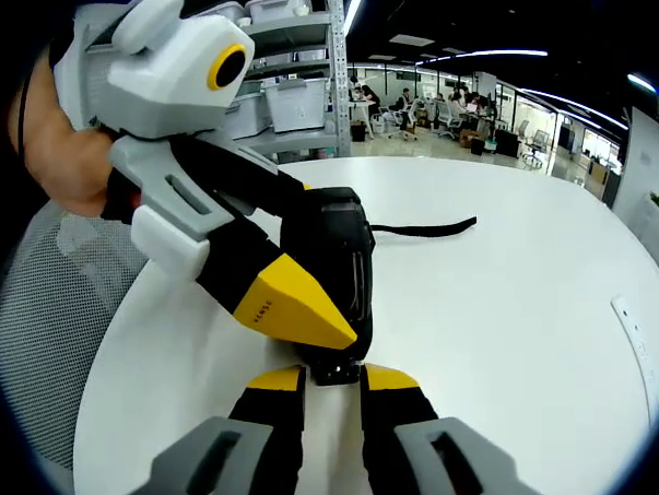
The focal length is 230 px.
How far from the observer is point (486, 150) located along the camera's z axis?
3415mm

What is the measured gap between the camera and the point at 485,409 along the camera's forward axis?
88 millimetres

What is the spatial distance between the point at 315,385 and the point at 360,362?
0.099 feet

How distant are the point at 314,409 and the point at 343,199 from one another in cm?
11.6

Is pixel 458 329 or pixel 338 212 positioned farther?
pixel 458 329

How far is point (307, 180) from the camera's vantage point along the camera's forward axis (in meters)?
0.37

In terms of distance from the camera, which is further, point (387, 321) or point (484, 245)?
point (484, 245)

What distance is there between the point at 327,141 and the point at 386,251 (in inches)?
31.47

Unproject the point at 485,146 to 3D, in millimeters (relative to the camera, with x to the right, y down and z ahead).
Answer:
(2952, -1962, 3376)

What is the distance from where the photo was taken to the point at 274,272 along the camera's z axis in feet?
0.25

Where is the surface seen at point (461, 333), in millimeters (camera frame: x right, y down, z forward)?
(92, 60, 135)

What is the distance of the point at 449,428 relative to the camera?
4.5 centimetres

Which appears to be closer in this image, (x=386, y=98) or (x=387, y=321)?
(x=387, y=321)

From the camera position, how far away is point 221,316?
0.16 m

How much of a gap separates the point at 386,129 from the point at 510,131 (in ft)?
9.45

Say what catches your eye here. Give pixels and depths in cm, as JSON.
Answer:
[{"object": "case", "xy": [337, 261], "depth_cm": 10.0}]

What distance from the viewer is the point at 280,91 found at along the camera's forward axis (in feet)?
2.87

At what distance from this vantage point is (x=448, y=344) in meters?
0.13
